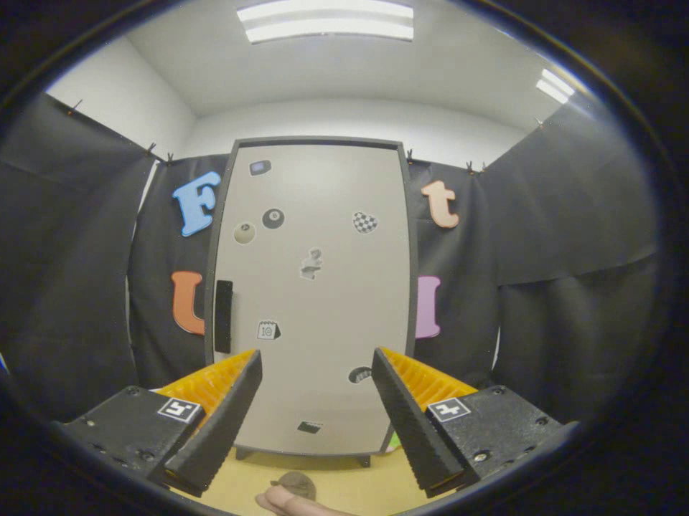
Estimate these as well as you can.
The cabinet @ x=313, y=301 sits 387 mm from the camera.
Along the camera's viewing axis, the dark handle @ x=224, y=316 is 346 mm out.
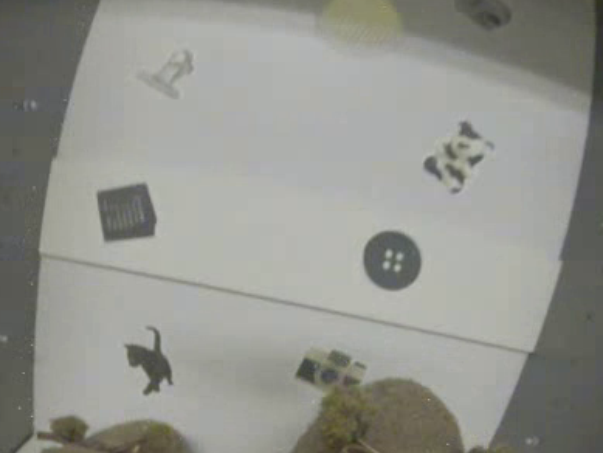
The dark square @ x=126, y=213 sits 317 mm from the camera.
Along the camera's viewing axis, the round button @ x=392, y=261 is 318 mm out.
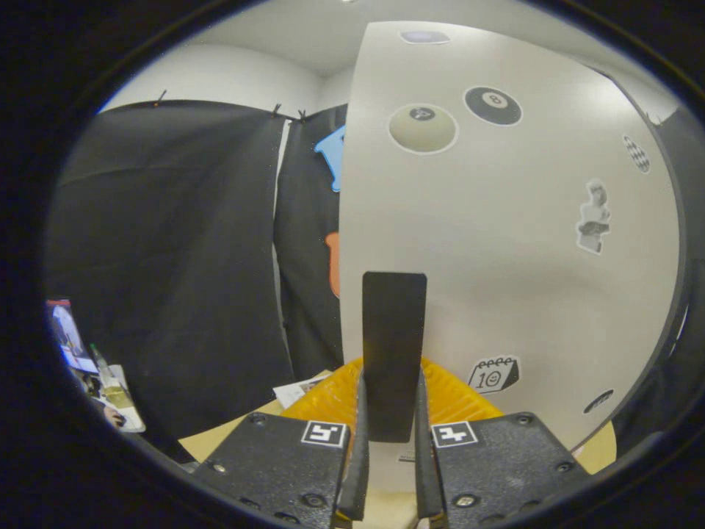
The white shoe cabinet door @ x=500, y=257 sits 143 mm from the camera.
Along the camera's viewing axis, the flat black handle @ x=393, y=345 is 125 mm out.
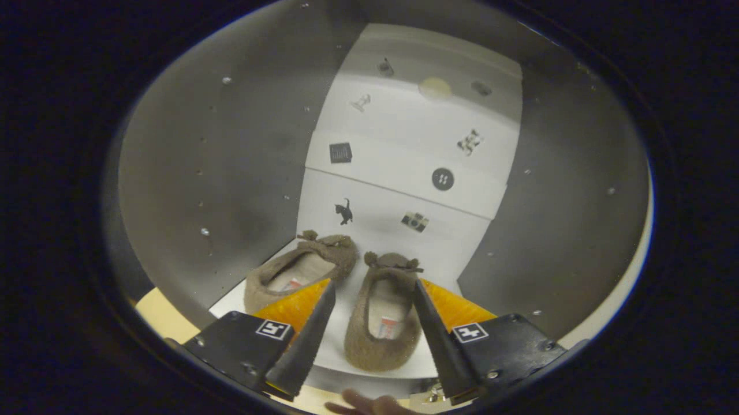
The white shelf @ x=230, y=305 sits 157 mm from the camera.
Along the camera's viewing axis, the white back panel @ x=404, y=150 is 282 mm out.
